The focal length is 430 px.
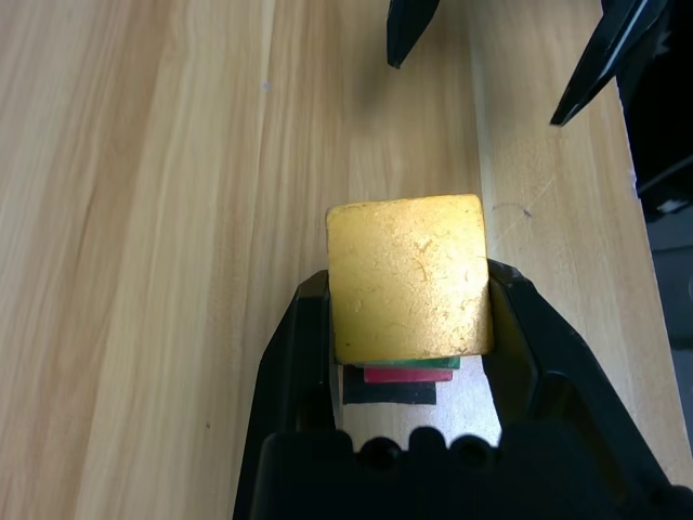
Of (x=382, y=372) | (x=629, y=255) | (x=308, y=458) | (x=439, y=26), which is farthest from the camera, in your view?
(x=439, y=26)

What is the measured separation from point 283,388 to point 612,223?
23.4 centimetres

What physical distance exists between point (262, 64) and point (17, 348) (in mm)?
231

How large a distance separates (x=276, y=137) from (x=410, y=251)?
7.41 inches

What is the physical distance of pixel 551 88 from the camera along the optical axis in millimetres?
273

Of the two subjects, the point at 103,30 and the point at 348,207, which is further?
the point at 103,30

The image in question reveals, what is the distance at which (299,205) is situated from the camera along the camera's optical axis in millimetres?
259

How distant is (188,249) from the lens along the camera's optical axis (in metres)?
0.255

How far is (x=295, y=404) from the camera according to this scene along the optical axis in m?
0.078

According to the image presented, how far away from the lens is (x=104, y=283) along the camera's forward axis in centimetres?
25.2

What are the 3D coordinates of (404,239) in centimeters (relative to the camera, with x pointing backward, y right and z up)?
(-11.5, 1.5, 0.6)

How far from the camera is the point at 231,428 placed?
0.731 ft

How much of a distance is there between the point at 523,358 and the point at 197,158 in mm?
243

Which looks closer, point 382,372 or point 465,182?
point 382,372

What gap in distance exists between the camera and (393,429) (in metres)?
0.218

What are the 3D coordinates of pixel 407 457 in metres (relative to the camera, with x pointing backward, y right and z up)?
(-0.061, 0.009, -0.028)

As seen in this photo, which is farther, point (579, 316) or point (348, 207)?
point (579, 316)

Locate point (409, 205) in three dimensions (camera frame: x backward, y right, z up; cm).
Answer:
(-11.7, 1.7, 1.5)

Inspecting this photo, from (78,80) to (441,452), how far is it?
13.60 inches

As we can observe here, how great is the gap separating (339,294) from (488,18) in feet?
0.880

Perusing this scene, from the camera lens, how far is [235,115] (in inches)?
11.09

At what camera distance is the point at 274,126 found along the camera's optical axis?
0.277m

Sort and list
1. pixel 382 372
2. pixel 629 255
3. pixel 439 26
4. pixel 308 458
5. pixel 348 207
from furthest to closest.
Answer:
pixel 439 26 → pixel 629 255 → pixel 382 372 → pixel 348 207 → pixel 308 458
